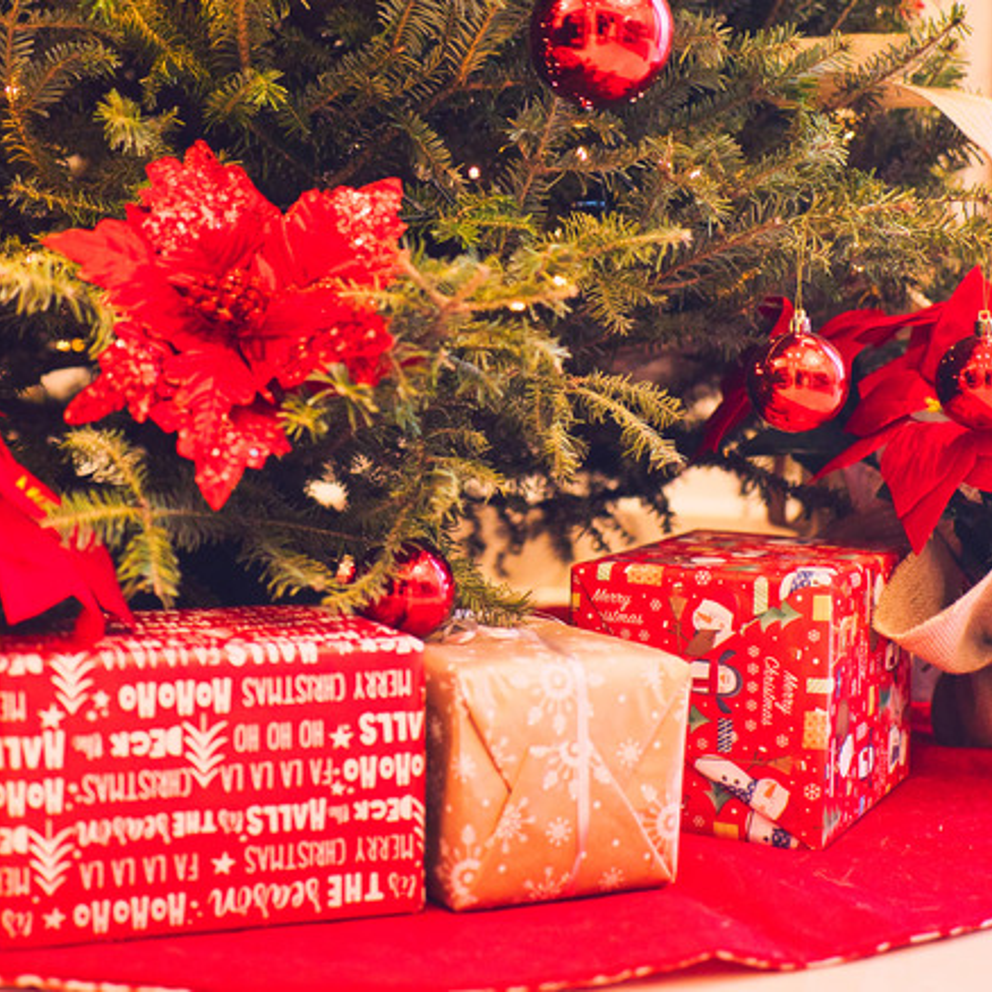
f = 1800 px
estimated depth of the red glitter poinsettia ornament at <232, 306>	95.8 centimeters
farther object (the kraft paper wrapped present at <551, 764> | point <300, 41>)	point <300, 41>
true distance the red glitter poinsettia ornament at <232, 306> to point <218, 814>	26.7 centimeters
